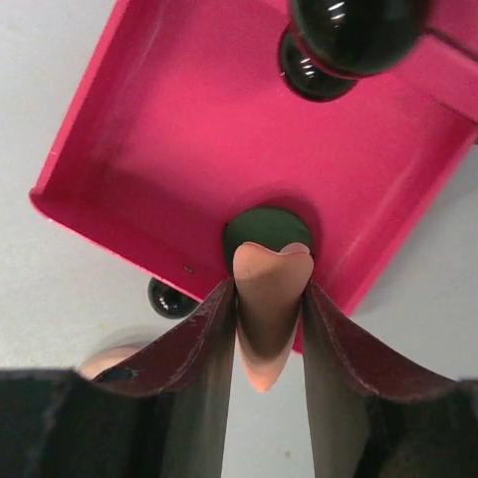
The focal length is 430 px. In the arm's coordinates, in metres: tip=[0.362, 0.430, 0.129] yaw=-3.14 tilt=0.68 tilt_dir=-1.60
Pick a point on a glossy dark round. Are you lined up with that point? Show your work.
Glossy dark round: pixel (311, 84)
Going straight down, the gripper lands at: (268, 287)
Offset right in the image: about 0.014 m
Offset up in the image: about 0.068 m
Image right, in the arm's axes = (cos(yaw), sin(yaw)) = (cos(-3.14), sin(-3.14)) = (-1.000, -0.002)
Image up, in the arm's axes = (-sin(yaw), cos(yaw)) = (0.002, -1.000)
Move = offset right * image right + offset up * image up = 0.014 * (-1.000, -0.002) + 0.068 * (0.002, -1.000) = (-0.014, -0.068) m
New position = tip + move = (0.362, 0.430) + (-0.014, -0.068) = (0.348, 0.362) m
Length of the move = sqrt((-0.014)^2 + (-0.068)^2) = 0.069 m
Lined up (within 0.02 m)? 0.069 >= 0.02, so no
